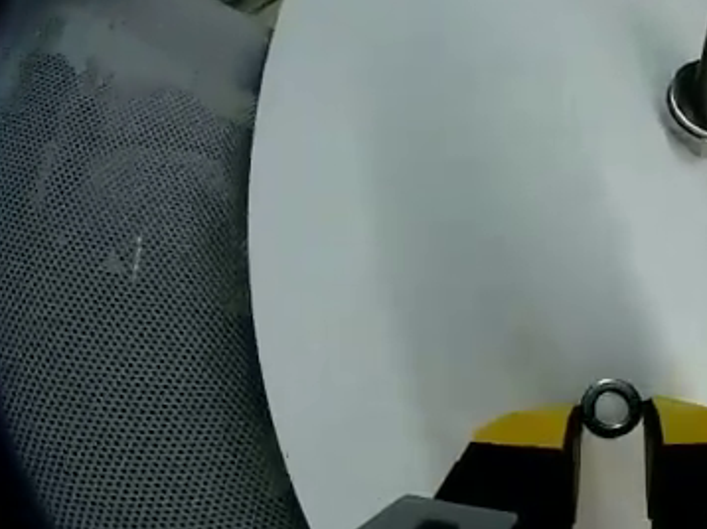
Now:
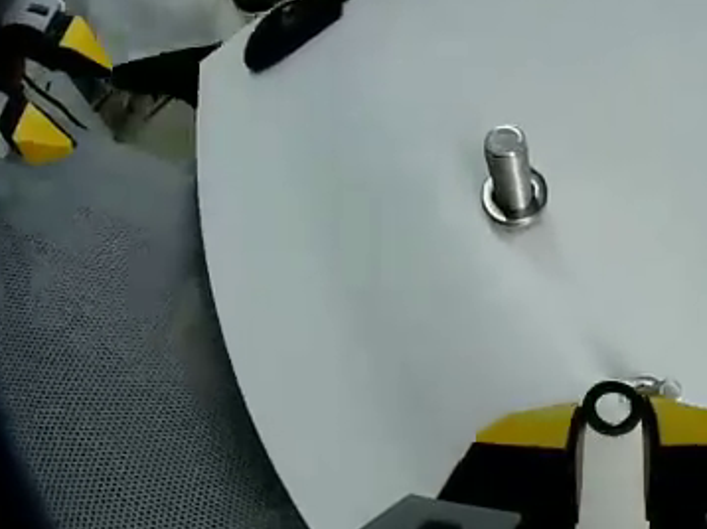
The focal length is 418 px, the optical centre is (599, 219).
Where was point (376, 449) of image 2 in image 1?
[426, 424]
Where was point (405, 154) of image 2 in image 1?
[555, 28]
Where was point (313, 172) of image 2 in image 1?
[421, 35]
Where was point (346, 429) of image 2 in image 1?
[388, 386]
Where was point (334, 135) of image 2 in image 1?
out of view
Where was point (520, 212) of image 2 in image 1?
out of view
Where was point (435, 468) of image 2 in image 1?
hidden
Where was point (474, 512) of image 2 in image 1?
on the gripper
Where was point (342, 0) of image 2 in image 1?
out of view
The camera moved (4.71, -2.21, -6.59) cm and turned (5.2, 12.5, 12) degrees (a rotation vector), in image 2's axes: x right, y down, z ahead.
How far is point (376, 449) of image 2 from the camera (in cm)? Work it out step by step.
In image 1: (426, 424)
Lens distortion: too large to triangulate
Estimated depth ≈ 16.9 cm
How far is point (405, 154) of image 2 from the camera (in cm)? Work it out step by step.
In image 1: (555, 28)
Lens distortion: too large to triangulate
Estimated depth ≈ 24.6 cm
